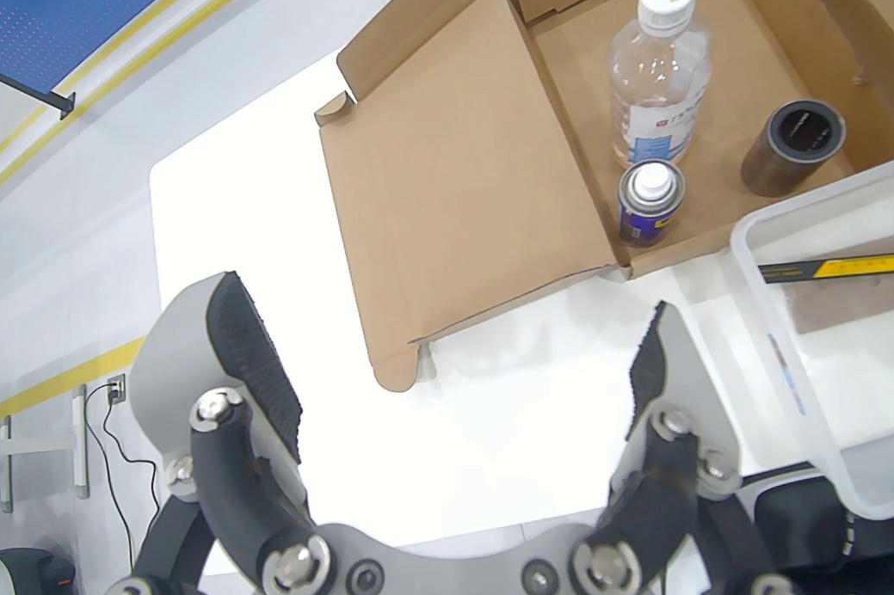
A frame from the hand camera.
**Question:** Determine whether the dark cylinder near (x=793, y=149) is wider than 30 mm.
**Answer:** Yes

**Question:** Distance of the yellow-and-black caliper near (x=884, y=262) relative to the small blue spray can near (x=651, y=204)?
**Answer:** 205 mm

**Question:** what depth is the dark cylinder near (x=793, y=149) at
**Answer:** 306 mm

